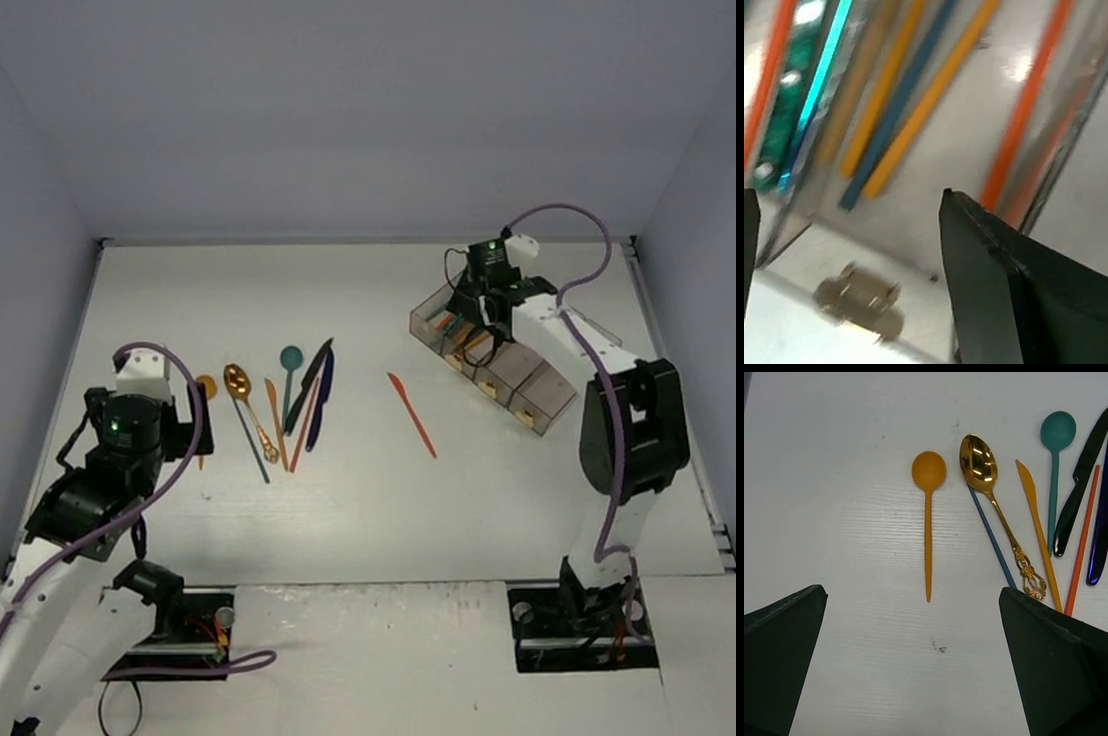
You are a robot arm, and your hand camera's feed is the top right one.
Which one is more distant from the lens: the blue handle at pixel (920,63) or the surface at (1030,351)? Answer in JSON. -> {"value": "blue handle at pixel (920,63)"}
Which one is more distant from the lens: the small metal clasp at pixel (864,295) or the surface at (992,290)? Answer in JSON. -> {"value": "small metal clasp at pixel (864,295)"}
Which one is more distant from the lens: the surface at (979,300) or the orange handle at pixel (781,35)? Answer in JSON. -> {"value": "orange handle at pixel (781,35)"}
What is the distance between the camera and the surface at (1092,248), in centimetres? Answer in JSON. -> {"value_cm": 24.7}
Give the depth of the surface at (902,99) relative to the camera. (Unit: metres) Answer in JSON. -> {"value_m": 0.234}
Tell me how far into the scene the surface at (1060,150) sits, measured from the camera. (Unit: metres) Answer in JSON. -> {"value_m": 0.238}
